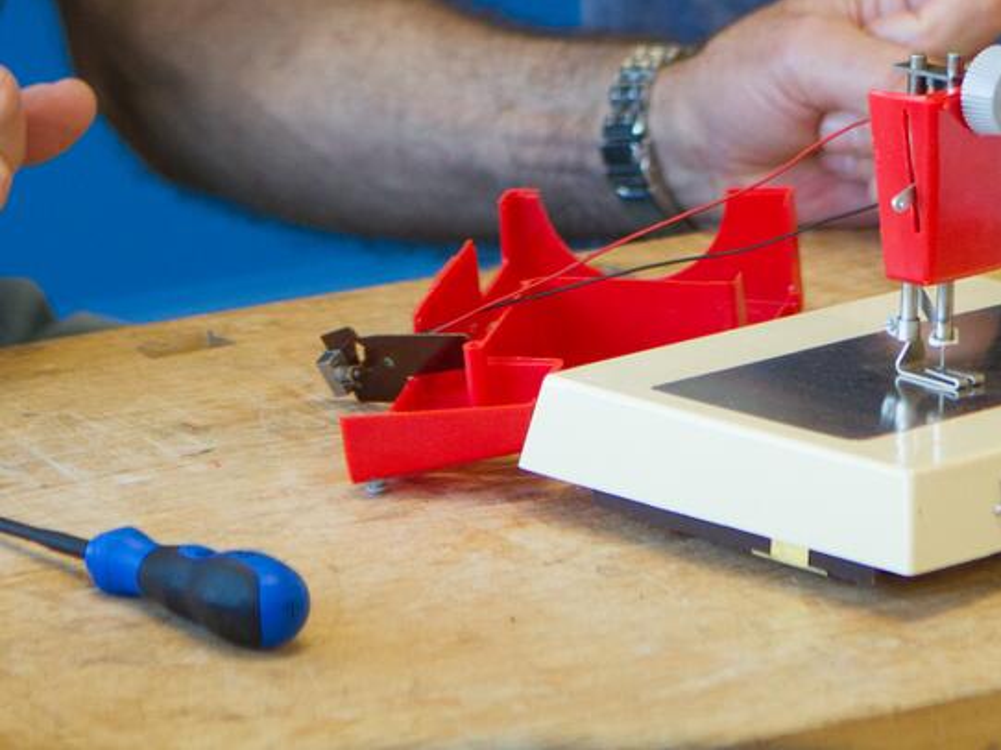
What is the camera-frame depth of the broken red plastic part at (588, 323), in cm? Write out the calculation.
Edge pixels: (339, 421), (792, 192)
True span across the view: about 14.1 cm
Span in the image = sqrt((792 - 339)^2 + (421 - 192)^2) = 508 px
Focal length: about 6950 px
Distance = focal length * true span / span in the image = 6950 * 14.1 / 508 = 192.9 cm
